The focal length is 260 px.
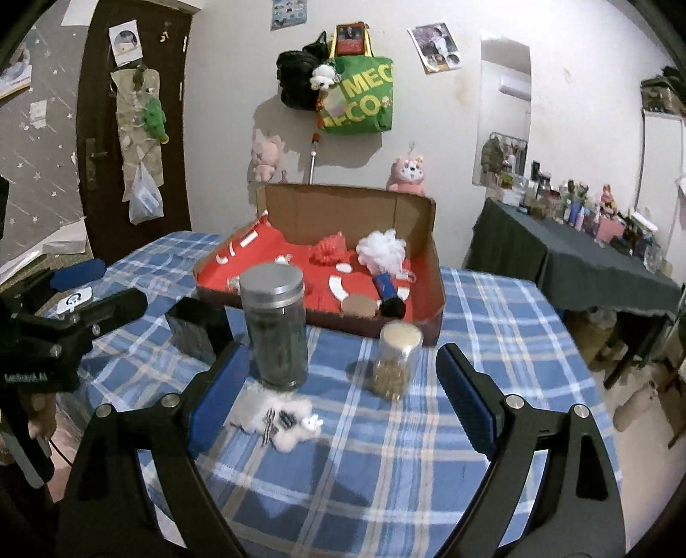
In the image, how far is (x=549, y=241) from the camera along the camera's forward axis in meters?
0.67

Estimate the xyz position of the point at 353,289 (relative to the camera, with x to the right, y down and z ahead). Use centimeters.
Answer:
(2.1, 2.5, 43.9)

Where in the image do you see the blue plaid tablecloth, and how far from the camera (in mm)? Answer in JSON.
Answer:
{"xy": [493, 326], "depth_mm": 358}

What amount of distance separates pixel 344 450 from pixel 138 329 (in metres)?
0.34

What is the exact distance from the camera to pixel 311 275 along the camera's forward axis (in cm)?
47.1

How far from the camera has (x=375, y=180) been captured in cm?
129.8

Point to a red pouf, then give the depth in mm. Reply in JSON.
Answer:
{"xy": [328, 251], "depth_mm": 488}

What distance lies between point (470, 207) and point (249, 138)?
1.28 metres

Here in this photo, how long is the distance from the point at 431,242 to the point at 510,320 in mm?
196

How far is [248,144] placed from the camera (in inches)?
52.41

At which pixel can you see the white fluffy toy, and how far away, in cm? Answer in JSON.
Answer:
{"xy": [279, 423], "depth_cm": 21.4}

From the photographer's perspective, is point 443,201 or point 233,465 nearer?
point 233,465

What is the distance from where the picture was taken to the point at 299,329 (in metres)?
0.23

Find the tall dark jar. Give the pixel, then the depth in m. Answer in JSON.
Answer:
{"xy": [277, 326], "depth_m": 0.218}

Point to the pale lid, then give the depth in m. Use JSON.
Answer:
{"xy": [401, 334], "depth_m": 0.236}

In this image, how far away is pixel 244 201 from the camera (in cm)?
150.6

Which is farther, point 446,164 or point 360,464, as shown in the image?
point 446,164

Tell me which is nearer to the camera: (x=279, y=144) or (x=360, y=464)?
(x=360, y=464)

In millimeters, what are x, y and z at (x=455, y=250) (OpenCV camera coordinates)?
(640, -132, 1370)

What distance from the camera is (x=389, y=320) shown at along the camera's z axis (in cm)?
30.7

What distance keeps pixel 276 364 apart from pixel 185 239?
0.55 metres

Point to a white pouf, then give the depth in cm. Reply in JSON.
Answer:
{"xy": [382, 249], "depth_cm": 46.6}

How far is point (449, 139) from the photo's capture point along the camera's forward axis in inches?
43.72
